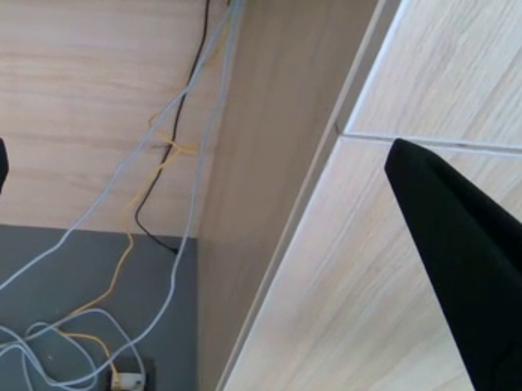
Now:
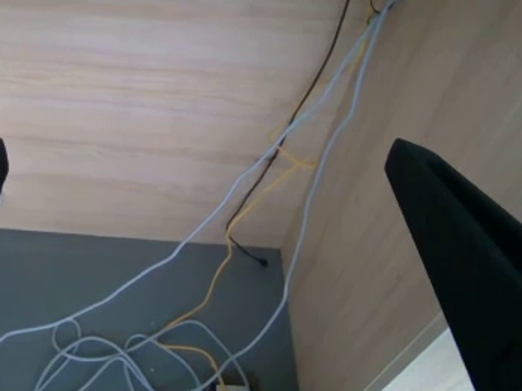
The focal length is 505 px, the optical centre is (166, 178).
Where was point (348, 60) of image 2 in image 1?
[222, 44]
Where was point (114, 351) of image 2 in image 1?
[13, 339]
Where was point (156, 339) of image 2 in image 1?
[58, 327]
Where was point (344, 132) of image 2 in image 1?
[226, 117]
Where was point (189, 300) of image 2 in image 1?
[96, 288]
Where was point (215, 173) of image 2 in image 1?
[116, 160]
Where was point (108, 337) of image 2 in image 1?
[9, 325]
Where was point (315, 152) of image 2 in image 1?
[211, 138]
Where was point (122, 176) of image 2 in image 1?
[25, 163]
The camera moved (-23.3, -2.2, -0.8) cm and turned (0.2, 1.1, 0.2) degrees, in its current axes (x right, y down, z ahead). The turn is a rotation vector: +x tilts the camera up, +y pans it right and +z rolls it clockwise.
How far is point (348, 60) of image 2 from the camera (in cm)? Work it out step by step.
Same point in image 1: (222, 44)
Lens distortion: small
Without the rotation = (222, 44) rotated by (-0.2, -1.1, -0.2) degrees = (212, 46)
Disparity in x = 212 - 348 = -136 px
Pixels from centre = 212 - 166 = 46 px
Depth = (focal length * move right - pixels from centre * move ahead) / disparity = (505 * (-23.3) - 46 * (-0.8)) / (-136) = (-11766.5 - (-36.8)) / (-136) = -11729.7 / (-136) = 86.2 cm
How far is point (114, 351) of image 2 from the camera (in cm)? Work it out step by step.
Same point in image 1: (13, 339)
Lens distortion: small
Without the rotation = (13, 339) rotated by (-0.2, -1.1, -0.2) degrees = (3, 342)
Disparity in x = 3 - 114 = -111 px
Pixels from centre = 3 - 166 = -163 px
Depth = (focal length * move right - pixels from centre * move ahead) / disparity = (505 * (-23.3) - (-163) * (-0.8)) / (-111) = (-11766.5 - 130.4) / (-111) = -11896.9 / (-111) = 107.2 cm
